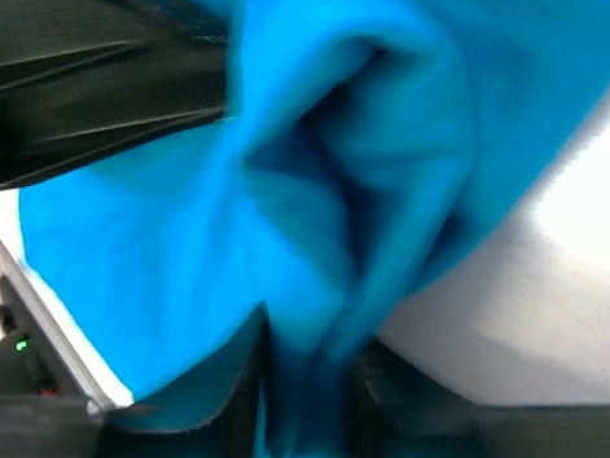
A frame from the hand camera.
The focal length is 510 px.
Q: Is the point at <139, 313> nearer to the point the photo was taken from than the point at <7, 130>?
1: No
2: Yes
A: 1
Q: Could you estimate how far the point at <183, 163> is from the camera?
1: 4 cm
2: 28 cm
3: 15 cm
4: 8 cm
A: 3
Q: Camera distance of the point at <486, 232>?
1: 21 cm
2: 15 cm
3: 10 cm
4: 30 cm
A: 3
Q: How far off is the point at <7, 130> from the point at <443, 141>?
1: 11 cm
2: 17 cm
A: 1
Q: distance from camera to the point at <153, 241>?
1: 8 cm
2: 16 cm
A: 2
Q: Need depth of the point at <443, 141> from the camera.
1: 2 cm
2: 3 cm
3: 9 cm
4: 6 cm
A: 3
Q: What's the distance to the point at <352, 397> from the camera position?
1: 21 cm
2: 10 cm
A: 2
